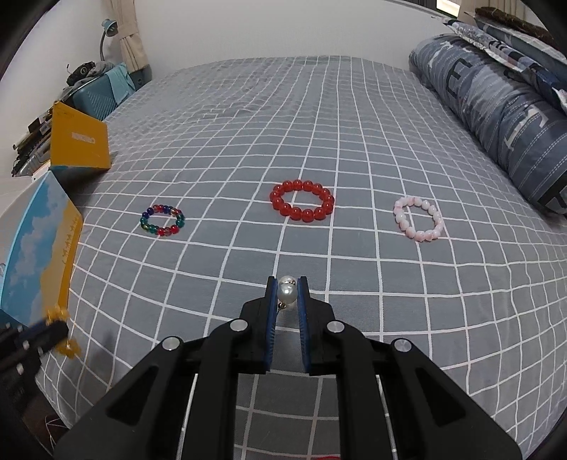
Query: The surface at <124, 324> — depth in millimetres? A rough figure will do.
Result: 161 mm
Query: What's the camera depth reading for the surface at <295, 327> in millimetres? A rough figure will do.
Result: 167 mm
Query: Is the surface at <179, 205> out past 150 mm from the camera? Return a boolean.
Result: true
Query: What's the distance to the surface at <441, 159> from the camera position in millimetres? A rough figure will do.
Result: 337 mm
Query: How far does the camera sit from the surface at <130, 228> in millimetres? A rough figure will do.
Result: 240 mm
